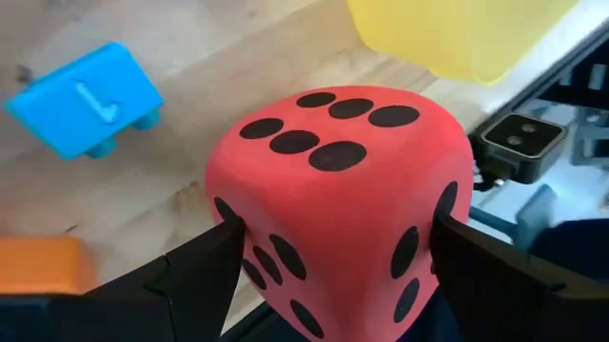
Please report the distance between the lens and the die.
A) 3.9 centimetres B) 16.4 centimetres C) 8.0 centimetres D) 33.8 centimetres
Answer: C
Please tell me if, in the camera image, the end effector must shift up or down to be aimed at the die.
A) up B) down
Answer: A
